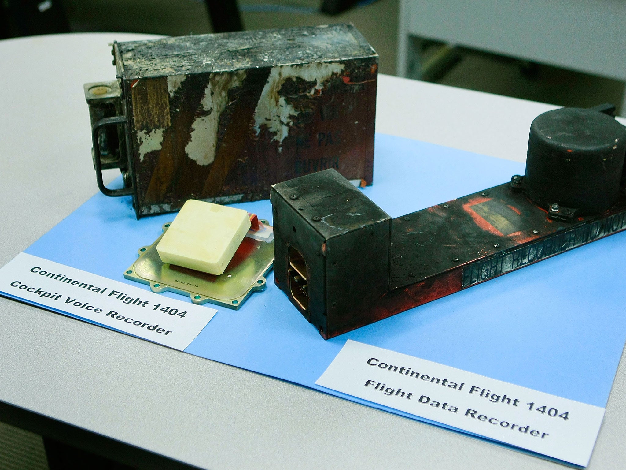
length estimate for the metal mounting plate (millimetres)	160
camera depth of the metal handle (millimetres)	1174
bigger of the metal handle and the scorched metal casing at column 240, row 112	scorched metal casing
